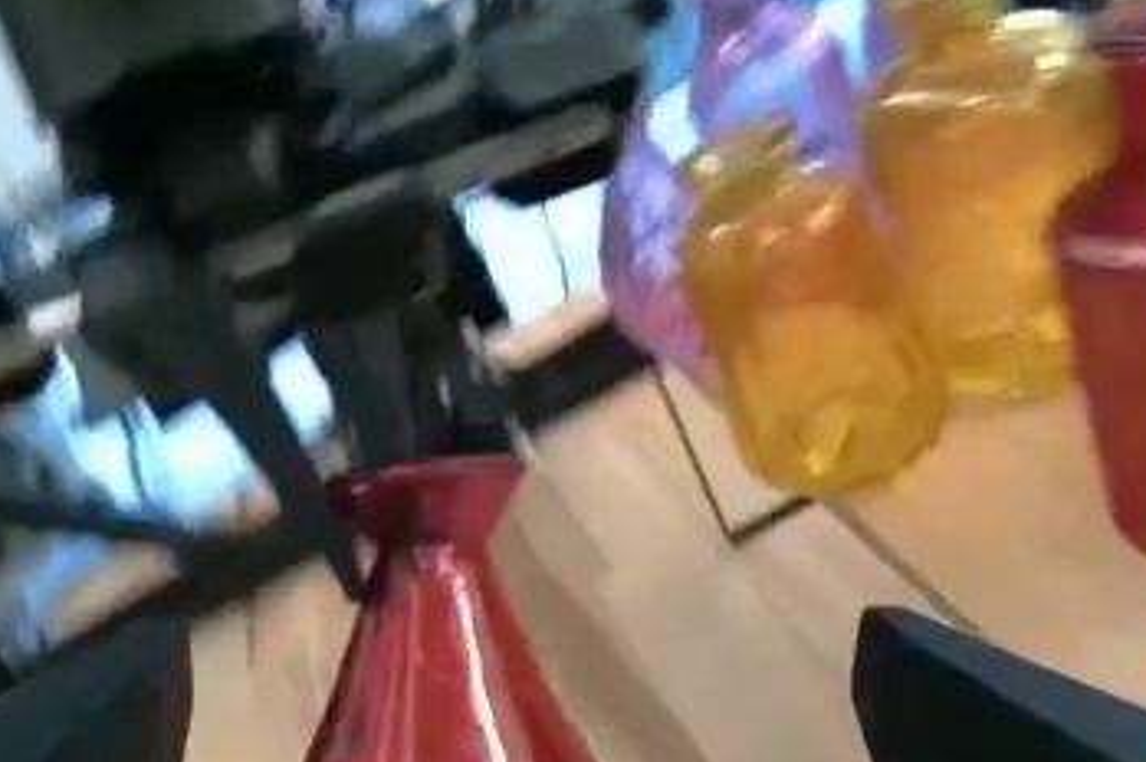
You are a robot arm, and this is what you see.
Query: Starting from the middle of the photo, should the arm slide right or left to touch the yellow vase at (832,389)?
Result: Right
Query: Sliding the camera sideways to get the yellow vase out of the shot quickest, which way should it move, left or right?
Result: Left
